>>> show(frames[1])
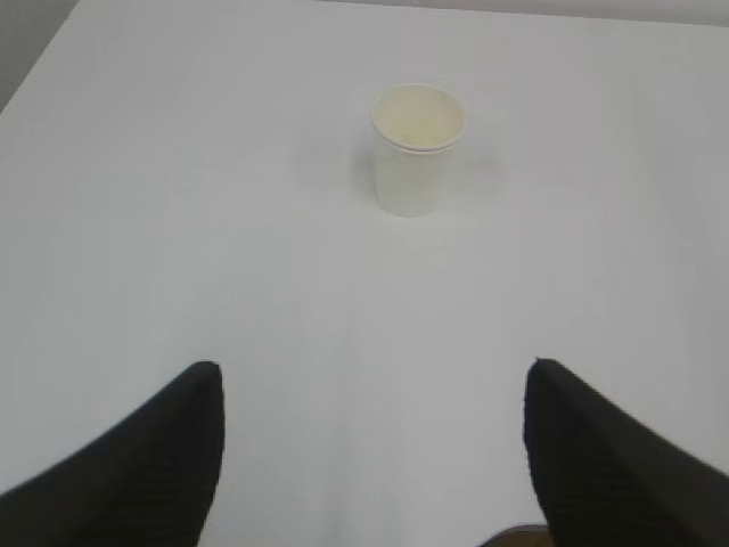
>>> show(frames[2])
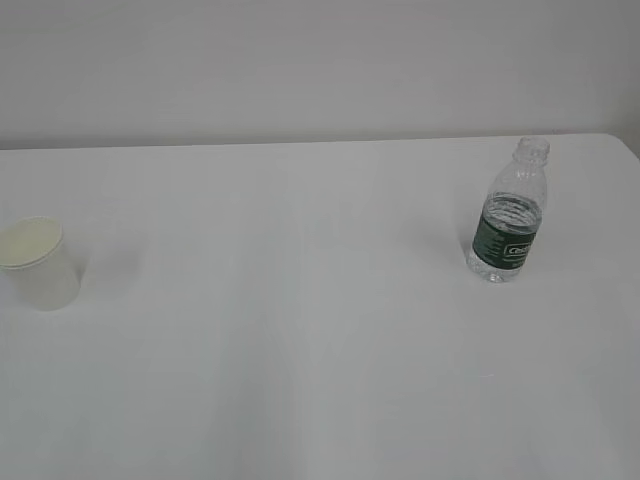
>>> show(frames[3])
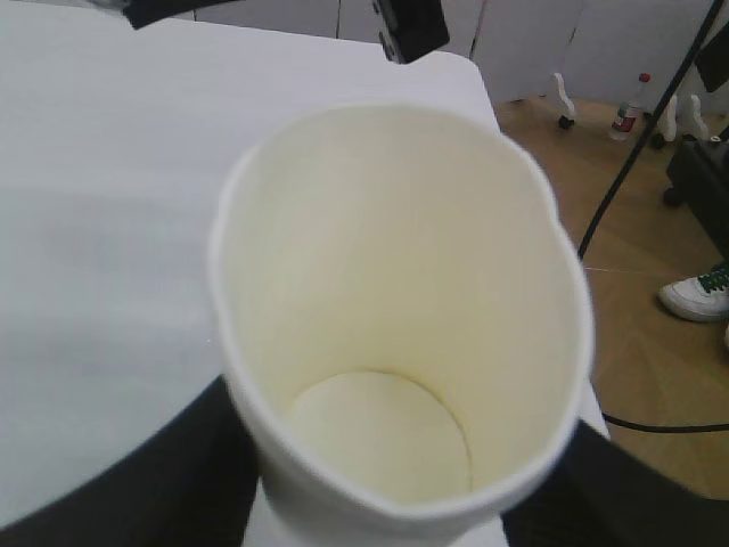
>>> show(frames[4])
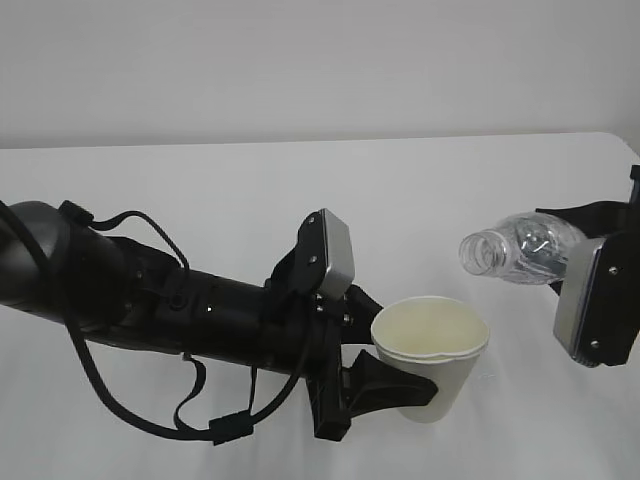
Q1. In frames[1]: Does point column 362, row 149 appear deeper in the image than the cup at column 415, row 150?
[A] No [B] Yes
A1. B

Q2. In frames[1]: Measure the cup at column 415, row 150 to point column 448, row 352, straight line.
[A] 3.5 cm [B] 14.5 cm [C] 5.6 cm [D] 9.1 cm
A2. B

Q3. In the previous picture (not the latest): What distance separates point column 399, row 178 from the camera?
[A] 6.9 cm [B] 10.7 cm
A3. B

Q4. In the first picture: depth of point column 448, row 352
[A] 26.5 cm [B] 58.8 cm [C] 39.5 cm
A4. C

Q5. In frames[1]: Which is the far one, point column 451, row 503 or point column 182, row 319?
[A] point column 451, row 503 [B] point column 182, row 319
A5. B

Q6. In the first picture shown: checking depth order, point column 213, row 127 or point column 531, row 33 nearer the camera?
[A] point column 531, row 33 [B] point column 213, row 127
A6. B

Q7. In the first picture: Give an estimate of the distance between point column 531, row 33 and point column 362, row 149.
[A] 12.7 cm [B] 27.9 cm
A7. B

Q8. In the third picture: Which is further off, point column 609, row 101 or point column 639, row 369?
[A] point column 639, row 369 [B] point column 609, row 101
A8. B

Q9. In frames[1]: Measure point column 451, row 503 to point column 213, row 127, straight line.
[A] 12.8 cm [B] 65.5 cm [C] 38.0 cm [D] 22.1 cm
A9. C

